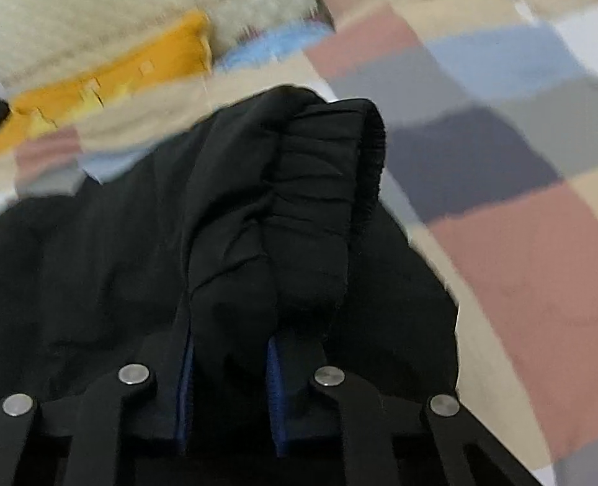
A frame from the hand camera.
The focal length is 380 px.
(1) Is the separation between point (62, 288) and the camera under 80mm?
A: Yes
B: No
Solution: B
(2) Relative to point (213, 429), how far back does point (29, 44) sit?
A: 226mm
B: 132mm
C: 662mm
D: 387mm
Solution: C
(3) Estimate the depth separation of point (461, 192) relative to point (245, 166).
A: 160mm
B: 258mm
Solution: B
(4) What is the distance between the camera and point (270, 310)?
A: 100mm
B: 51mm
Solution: A
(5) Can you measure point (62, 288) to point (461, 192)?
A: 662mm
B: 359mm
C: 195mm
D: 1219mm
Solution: B
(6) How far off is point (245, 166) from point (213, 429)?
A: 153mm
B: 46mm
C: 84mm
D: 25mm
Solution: C
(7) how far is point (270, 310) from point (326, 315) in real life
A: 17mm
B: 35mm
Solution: A
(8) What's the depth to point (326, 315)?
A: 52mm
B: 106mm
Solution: B
